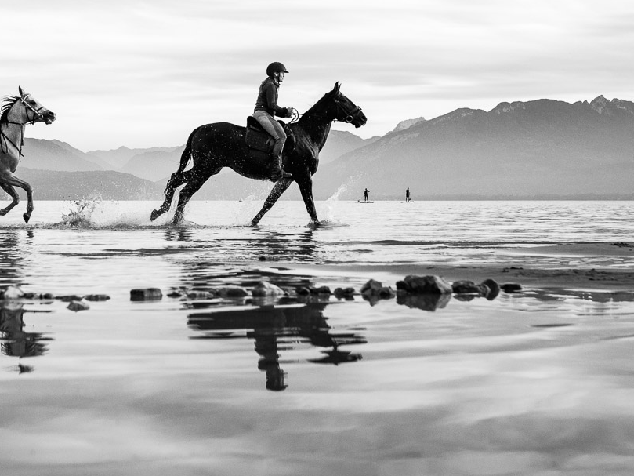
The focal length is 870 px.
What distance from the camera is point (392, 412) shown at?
3750 millimetres

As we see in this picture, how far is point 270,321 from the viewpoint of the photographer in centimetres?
667

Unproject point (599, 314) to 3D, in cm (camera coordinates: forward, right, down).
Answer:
(740, 232, 62)

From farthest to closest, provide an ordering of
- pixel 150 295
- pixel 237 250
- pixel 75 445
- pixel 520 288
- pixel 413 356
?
1. pixel 237 250
2. pixel 520 288
3. pixel 150 295
4. pixel 413 356
5. pixel 75 445

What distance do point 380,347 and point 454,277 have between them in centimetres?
518

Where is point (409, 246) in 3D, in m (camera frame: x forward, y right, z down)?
(16.66, 1.73, 0.16)

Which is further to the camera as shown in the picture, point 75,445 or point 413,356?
point 413,356

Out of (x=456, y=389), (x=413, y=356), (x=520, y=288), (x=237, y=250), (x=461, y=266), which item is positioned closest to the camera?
(x=456, y=389)

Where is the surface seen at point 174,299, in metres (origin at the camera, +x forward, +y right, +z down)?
(8.01, -1.33, 0.58)

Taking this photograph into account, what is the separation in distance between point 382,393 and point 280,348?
1397 mm

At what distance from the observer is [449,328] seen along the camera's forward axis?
21.1 ft

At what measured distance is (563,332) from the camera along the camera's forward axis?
20.6ft

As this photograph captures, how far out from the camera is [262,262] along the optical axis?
1262 centimetres

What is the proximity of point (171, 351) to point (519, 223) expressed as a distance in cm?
2688

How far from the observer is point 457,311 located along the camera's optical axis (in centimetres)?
752

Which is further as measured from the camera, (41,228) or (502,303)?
(41,228)

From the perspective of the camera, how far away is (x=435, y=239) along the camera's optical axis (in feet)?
63.2

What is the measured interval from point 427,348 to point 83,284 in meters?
5.03

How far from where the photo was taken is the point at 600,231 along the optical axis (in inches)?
952

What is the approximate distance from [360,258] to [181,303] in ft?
20.1

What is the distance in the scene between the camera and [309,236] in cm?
1954

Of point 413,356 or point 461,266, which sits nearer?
point 413,356

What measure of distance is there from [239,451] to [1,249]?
12742 mm
